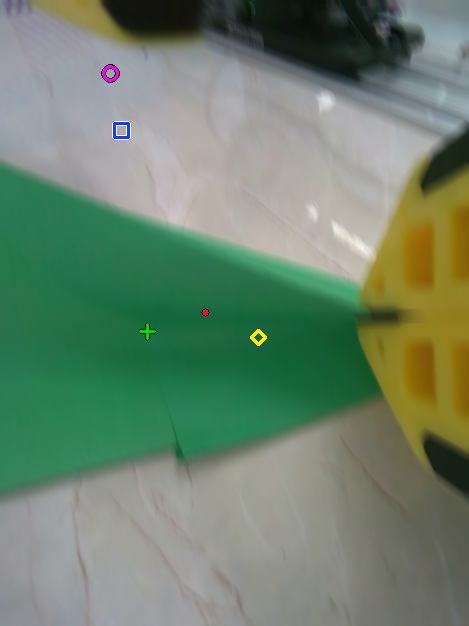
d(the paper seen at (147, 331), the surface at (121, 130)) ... 0.133 m
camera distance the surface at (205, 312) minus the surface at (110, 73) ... -0.140 m
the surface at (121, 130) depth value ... 0.191 m
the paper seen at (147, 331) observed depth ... 0.108 m
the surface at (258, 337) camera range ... 0.103 m
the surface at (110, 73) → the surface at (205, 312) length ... 0.223 m
